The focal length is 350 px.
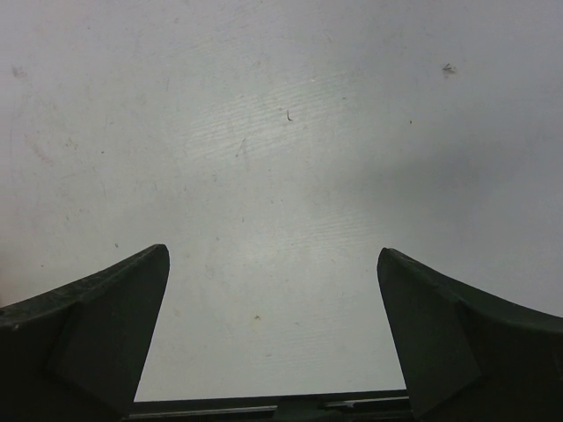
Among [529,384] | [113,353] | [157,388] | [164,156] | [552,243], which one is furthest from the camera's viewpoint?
[157,388]

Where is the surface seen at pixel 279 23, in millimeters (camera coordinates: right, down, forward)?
(0, -168, 310)

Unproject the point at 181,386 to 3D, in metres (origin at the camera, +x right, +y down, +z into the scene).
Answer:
(-0.127, 0.229, 0.446)

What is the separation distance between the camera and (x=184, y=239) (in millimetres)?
389

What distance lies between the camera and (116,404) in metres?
0.10

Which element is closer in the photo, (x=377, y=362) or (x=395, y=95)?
(x=395, y=95)

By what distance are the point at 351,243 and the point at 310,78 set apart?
0.16 m

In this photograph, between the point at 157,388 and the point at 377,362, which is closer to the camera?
the point at 377,362

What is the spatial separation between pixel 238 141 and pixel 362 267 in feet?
0.58

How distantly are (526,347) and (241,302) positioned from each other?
35.3 cm

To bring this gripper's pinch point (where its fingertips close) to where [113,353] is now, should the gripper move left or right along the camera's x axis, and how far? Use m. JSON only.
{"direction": "left", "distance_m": 0.045}

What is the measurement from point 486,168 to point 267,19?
0.770ft

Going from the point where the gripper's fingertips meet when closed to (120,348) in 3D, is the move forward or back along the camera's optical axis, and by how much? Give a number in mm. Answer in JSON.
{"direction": "back", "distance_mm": 45}

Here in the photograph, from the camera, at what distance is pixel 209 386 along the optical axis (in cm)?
43.5

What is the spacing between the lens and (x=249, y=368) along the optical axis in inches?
16.29

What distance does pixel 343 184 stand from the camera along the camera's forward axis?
33.2 cm

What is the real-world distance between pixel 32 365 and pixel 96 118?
0.37m

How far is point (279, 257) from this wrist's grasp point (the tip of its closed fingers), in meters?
0.22

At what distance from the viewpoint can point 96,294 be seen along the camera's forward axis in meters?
0.09

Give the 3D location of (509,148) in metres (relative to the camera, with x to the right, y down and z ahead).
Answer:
(0.196, -0.053, 0.292)

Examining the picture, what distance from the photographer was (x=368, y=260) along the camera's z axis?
0.34 meters

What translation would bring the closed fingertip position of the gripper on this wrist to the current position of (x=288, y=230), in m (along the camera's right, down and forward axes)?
(0.012, 0.003, 0.208)

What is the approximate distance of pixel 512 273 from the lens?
1.039 ft

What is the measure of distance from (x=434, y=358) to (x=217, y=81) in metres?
0.31

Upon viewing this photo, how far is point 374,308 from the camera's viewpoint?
0.36 m

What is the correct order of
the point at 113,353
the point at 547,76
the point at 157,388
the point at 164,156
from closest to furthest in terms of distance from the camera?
the point at 113,353, the point at 547,76, the point at 164,156, the point at 157,388

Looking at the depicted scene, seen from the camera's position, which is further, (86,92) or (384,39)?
(86,92)
